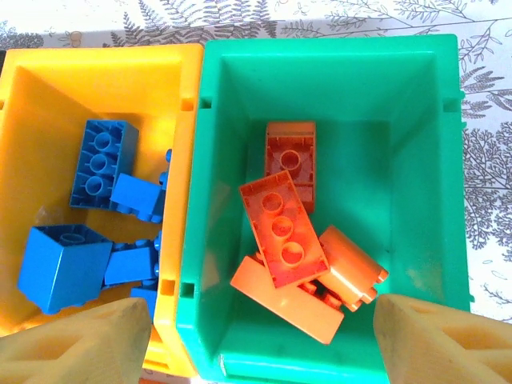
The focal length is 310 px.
Compare the yellow-orange bin at (54, 90) and the blue lego at (66, 256): which one is farther from the gripper's fingertips?
(a) the blue lego
(b) the yellow-orange bin
b
Select the object closer to the gripper's fingertips: the orange lego at (294, 256) or the blue studded plastic brick at (109, 144).
(a) the blue studded plastic brick
(b) the orange lego
b
